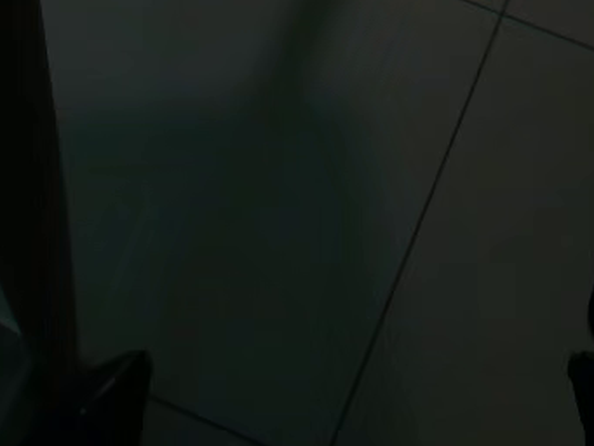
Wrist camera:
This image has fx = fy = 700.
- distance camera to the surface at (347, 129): 830mm.
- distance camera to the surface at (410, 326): 732mm.
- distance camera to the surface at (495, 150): 817mm.
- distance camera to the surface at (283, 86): 849mm.
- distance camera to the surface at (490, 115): 833mm.
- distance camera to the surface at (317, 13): 880mm.
